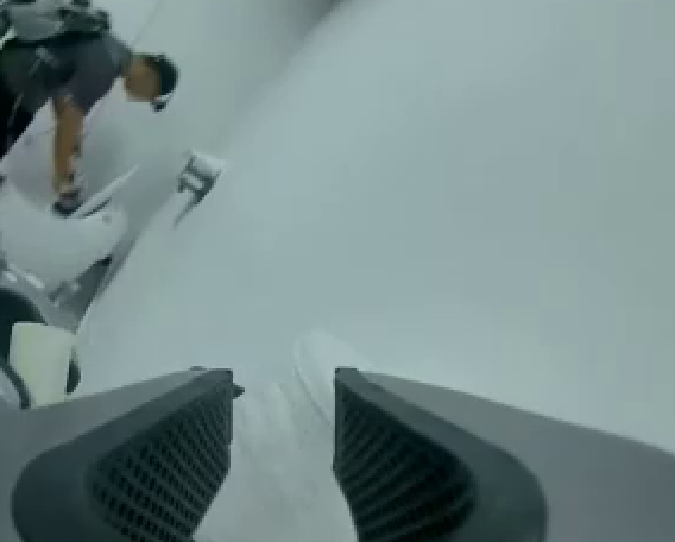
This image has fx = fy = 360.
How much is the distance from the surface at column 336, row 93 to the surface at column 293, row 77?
70 cm
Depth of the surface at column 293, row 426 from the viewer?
16 cm
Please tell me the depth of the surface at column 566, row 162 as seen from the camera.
24 cm
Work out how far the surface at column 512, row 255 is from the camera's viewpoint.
24 cm
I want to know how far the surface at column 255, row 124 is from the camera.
125 cm
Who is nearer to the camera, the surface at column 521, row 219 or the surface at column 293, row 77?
The surface at column 521, row 219
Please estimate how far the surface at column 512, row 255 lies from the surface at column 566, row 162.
8 cm
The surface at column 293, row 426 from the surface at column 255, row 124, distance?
128 cm
